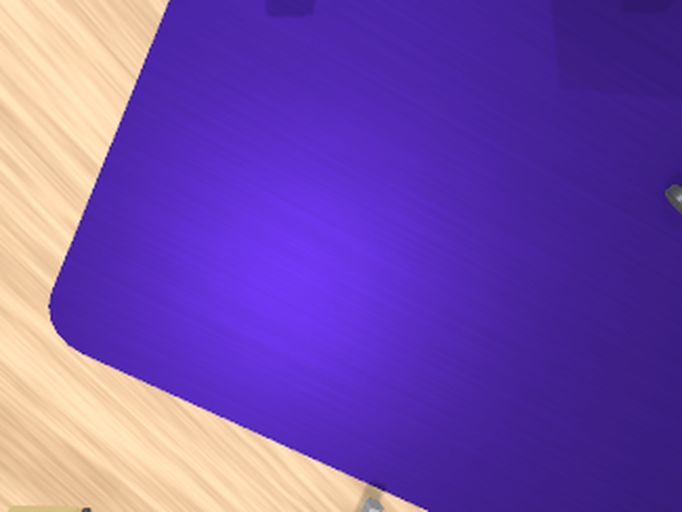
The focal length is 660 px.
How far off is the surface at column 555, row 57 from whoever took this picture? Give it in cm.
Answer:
Around 18.7 cm.
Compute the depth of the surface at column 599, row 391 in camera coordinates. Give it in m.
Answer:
0.222 m.
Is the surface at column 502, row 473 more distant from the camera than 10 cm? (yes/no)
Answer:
Yes.
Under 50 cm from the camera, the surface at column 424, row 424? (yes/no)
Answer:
Yes.
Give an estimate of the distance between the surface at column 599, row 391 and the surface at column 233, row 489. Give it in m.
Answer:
roughly 0.134 m
